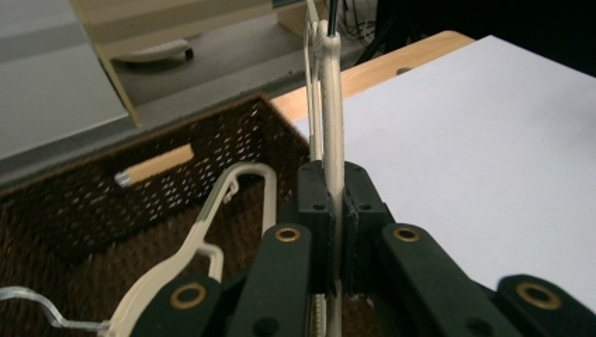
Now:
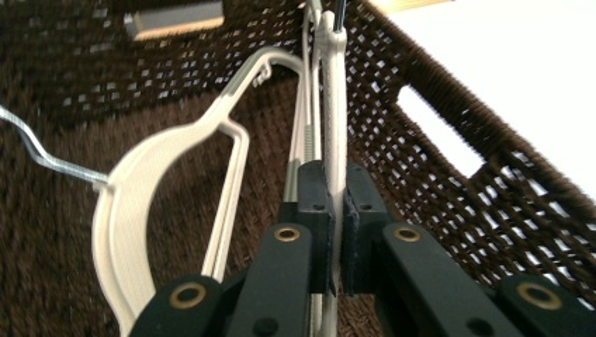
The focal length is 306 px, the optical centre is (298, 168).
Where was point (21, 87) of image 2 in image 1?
[39, 245]
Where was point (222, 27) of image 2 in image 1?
[193, 159]
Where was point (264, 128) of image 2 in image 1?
[239, 233]
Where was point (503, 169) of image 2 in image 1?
hidden
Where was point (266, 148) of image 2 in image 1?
[242, 252]
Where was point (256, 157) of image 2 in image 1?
[234, 263]
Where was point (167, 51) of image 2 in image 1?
[152, 187]
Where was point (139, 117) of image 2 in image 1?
[135, 241]
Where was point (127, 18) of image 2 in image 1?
[117, 176]
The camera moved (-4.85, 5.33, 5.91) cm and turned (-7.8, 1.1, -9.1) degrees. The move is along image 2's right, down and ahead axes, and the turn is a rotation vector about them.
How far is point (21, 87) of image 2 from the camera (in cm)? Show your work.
Match in image 1: (39, 245)
Lens distortion: small
Corrected for the turn = (39, 245) rotated by (7.8, -1.1, 9.1) degrees = (27, 161)
Shift in y = 161 - 87 = 74 px
Pixels from centre = 161 - 168 = -7 px
Depth = (focal length * move down - pixels from centre * move ahead) / shift = (306 * 5.33 - (-7) * 5.91) / 74 = (1630.98 - (-41.37)) / 74 = 1672.35 / 74 = 22.6 cm
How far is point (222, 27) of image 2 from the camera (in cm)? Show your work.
Match in image 1: (193, 159)
Lens distortion: small
Corrected for the turn = (193, 159) rotated by (7.8, -1.1, 9.1) degrees = (191, 99)
Shift in y = 99 - 27 = 72 px
Pixels from centre = 99 - 168 = -69 px
Depth = (focal length * move down - pixels from centre * move ahead) / shift = (306 * 5.33 - (-69) * 5.91) / 72 = (1630.98 - (-407.79)) / 72 = 2038.77 / 72 = 28.3 cm
